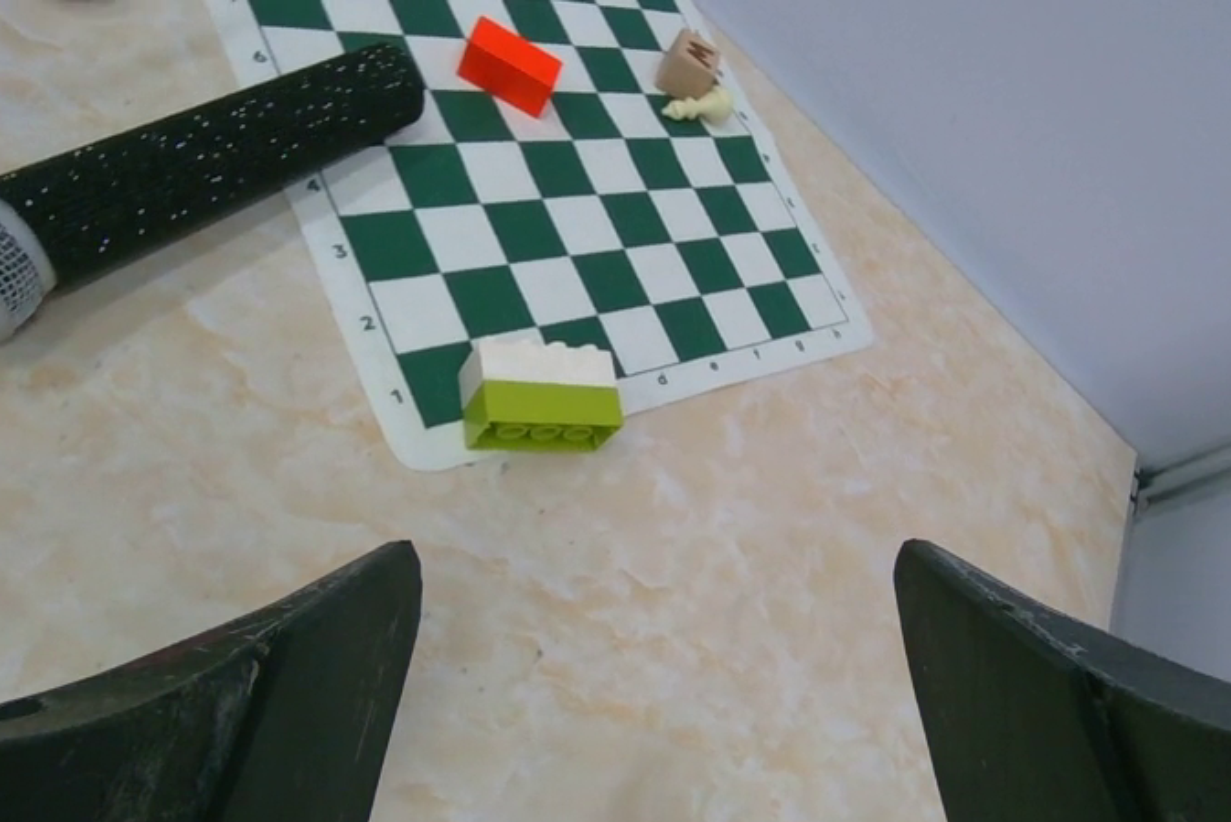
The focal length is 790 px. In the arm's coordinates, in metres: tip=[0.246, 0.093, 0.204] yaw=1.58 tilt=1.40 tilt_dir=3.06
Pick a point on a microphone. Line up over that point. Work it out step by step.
Microphone: pixel (19, 237)
Going straight down, the gripper lands at: (403, 717)
Offset right in the picture ≈ -0.159 m
Offset up in the picture ≈ 0.129 m
Picture right, in the arm's axes = (cos(yaw), sin(yaw)) = (cos(1.58), sin(1.58)) = (-0.009, 1.000)
Picture up, in the arm's axes = (-sin(yaw), cos(yaw)) = (-1.000, -0.009)
Move = offset right * picture right + offset up * picture up = -0.159 * (-0.009, 1.000) + 0.129 * (-1.000, -0.009) = (-0.128, -0.160) m
New position = tip + move = (0.246, 0.093) + (-0.128, -0.160) = (0.118, -0.067) m
Distance to move = sqrt((-0.128)^2 + (-0.160)^2) = 0.205 m
Lined up to begin with (within 0.02 m)? 0.205 >= 0.02, so no
